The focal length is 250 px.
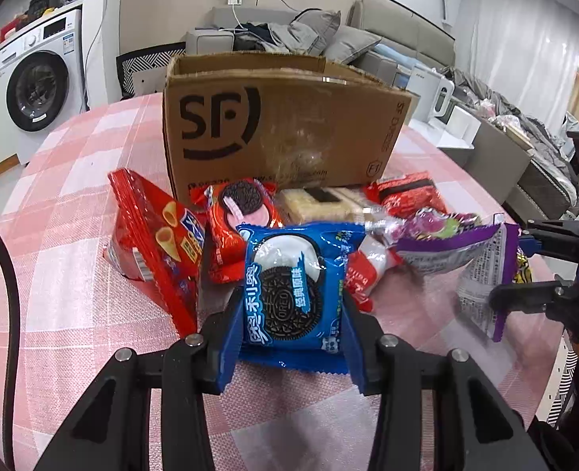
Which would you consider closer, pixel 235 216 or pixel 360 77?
pixel 235 216

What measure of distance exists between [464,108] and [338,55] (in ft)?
3.370

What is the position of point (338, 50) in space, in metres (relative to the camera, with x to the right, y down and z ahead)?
(0.356, -1.355, 1.391)

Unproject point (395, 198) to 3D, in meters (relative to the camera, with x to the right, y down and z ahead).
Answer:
(0.094, -0.033, 0.201)

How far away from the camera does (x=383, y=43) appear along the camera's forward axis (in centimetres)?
184.5

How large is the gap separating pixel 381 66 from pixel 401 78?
24.64 inches

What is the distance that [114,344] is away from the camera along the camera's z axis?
0.370 feet

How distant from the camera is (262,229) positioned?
123 millimetres

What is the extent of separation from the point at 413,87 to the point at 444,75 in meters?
1.703

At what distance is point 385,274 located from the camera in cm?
18.4

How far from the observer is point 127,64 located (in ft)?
3.960

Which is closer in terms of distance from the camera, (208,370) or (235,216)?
(208,370)

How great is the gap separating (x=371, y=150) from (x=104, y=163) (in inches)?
11.95

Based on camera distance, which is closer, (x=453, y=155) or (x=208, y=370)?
(x=208, y=370)

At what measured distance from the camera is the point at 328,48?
4.561 ft

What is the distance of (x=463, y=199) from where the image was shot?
11.61 inches

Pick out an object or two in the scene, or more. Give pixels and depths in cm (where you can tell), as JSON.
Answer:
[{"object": "blue Oreo pack", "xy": [291, 287], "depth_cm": 10.8}, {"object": "open SF cardboard box", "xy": [283, 131], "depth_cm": 17.0}, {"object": "clear biscuit pack", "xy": [323, 203]}, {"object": "red cone-snack bag", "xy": [156, 247], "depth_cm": 9.9}, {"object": "pink checked table", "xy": [80, 299]}, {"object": "red Oreo pack", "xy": [239, 215], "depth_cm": 15.6}]

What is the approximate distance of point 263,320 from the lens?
0.346 ft
